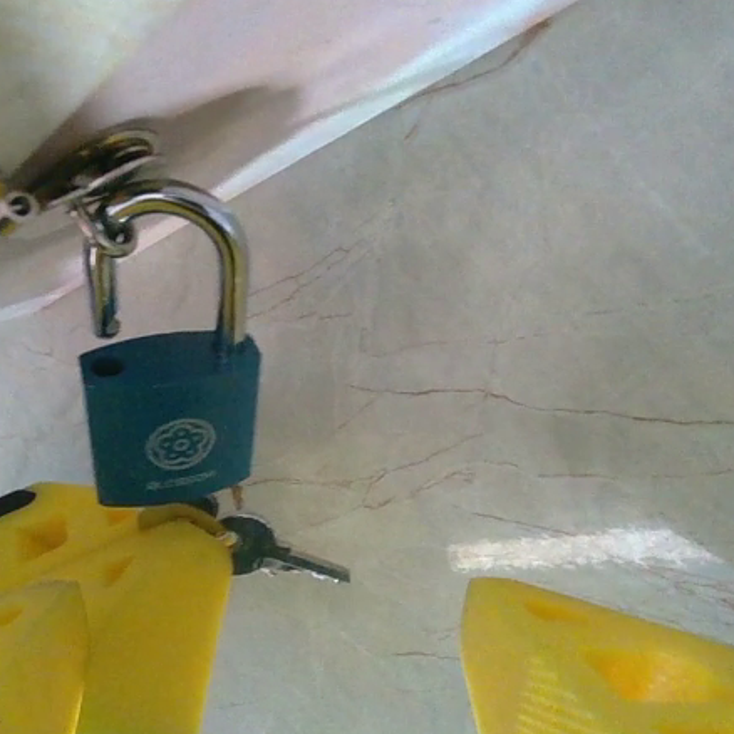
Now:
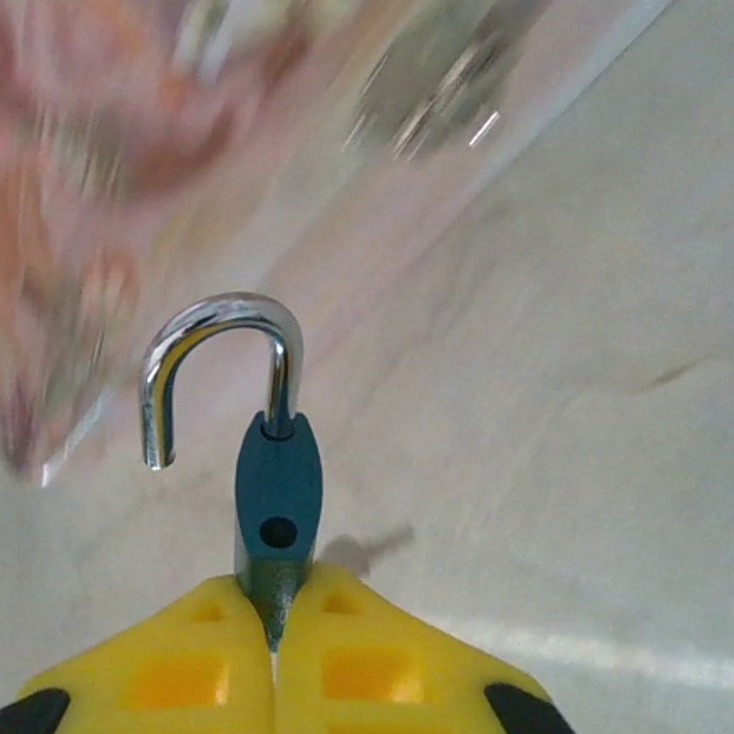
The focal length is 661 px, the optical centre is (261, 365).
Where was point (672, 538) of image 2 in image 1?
[600, 279]
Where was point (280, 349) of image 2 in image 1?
moved
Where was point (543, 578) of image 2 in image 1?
[450, 398]
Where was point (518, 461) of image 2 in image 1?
[379, 243]
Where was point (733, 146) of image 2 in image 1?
out of view
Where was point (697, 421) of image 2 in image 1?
[591, 82]
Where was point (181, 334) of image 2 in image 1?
moved
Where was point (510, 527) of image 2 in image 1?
[392, 339]
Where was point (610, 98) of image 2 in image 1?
out of view
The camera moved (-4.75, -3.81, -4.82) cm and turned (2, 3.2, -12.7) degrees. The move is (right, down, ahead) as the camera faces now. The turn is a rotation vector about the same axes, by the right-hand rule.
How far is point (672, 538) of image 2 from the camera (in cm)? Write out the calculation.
Match in image 1: (600, 279)
Lens distortion: small
Without the rotation = (600, 279) rotated by (-2, -3.2, 12.7) degrees = (562, 374)
Disparity in y = 374 - 538 = -164 px
Pixels from centre = 374 - 365 = 9 px
Depth = (focal length * move down - pixels from centre * move ahead) / disparity = (661 * (-3.81) - 9 * (-4.82)) / (-164) = (-2518.41 - (-43.38)) / (-164) = -2475.03 / (-164) = 15.1 cm
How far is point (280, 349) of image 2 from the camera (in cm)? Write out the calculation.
Match in image 1: it moved, so can't triangulate
Estimated depth: about 8.3 cm
